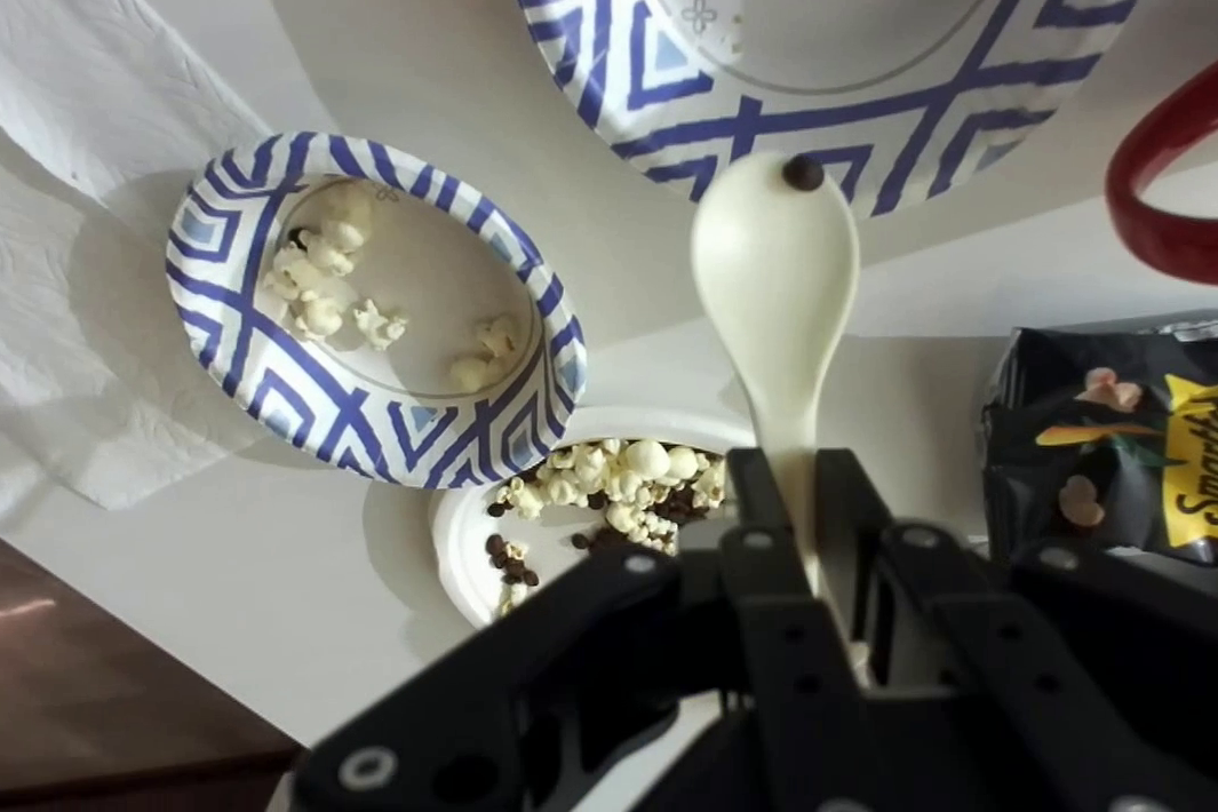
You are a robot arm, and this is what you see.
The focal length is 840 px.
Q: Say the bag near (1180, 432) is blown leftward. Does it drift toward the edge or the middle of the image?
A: The middle
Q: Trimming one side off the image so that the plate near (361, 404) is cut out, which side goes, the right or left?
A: Left
